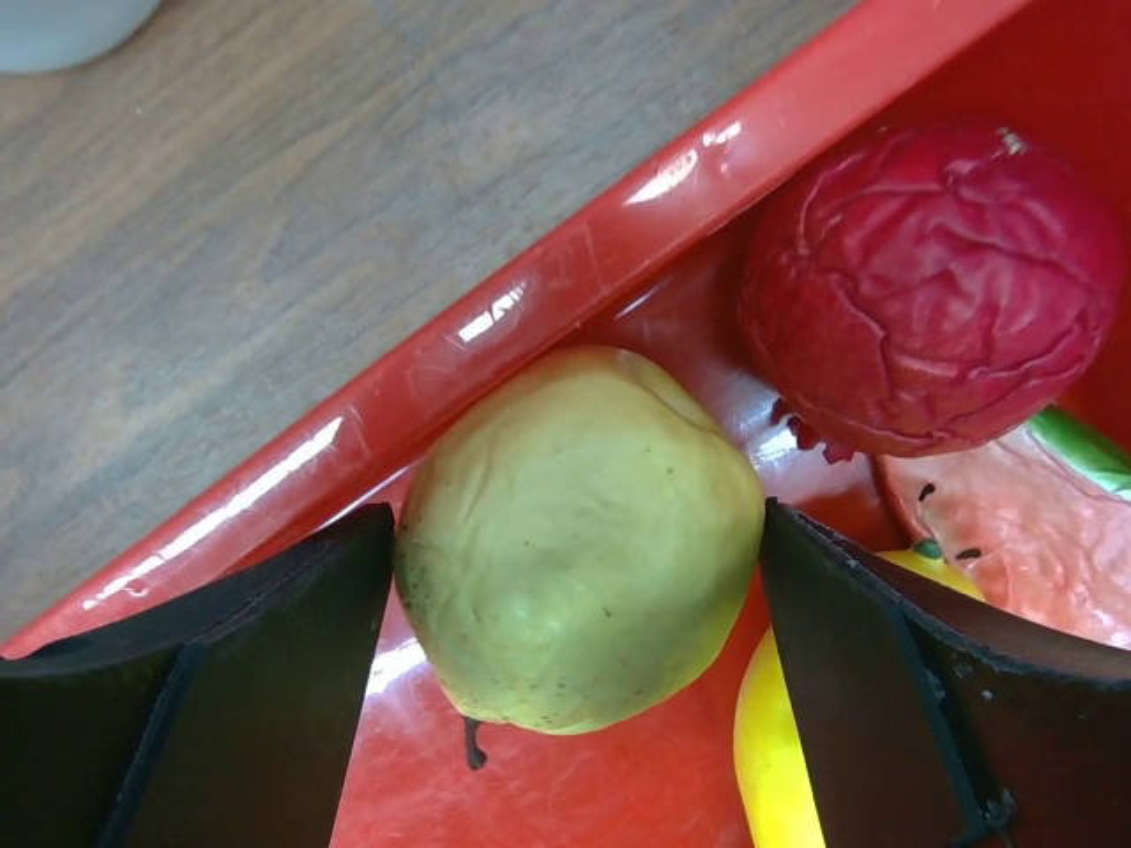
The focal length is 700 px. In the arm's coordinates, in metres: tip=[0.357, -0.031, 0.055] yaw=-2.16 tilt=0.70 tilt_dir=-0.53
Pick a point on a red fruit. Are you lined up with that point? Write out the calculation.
Red fruit: at (932, 283)
Where the gripper would land, going straight down: (573, 518)
Offset right in the picture ≈ 0.059 m
Offset up in the picture ≈ 0.048 m
Picture right, in the arm's axes = (cos(yaw), sin(yaw)) = (cos(-2.16), sin(-2.16)) = (-0.556, -0.831)
Picture up, in the arm's axes = (-sin(yaw), cos(yaw)) = (0.831, -0.556)
Move = offset right × picture right + offset up × picture up = 0.059 × (-0.556, -0.831) + 0.048 × (0.831, -0.556) = (0.007, -0.076) m
Goal = tip + move = (0.357, -0.031) + (0.007, -0.076) = (0.364, -0.107) m
Length of the move = √(0.007² + (-0.076)²) = 0.076 m
Lined up (within 0.02 m)? 0.076 ≥ 0.02, so no
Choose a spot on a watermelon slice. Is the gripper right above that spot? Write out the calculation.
Watermelon slice: at (1027, 511)
Where the gripper would land, going straight down: (573, 518)
Offset right in the picture ≈ 0.104 m
Offset up in the picture ≈ -0.001 m
Picture right, in the arm's axes = (cos(yaw), sin(yaw)) = (cos(-2.16), sin(-2.16)) = (-0.556, -0.831)
Picture up, in the arm's axes = (-sin(yaw), cos(yaw)) = (0.831, -0.556)
Move = offset right × picture right + offset up × picture up = 0.104 × (-0.556, -0.831) + (-0.001) × (0.831, -0.556) = (-0.059, -0.086) m
Goal = tip + move = (0.357, -0.031) + (-0.059, -0.086) = (0.298, -0.117) m
Length of the move = √((-0.059)² + (-0.086)²) = 0.104 m
Lined up (within 0.02 m)? 0.104 ≥ 0.02, so no
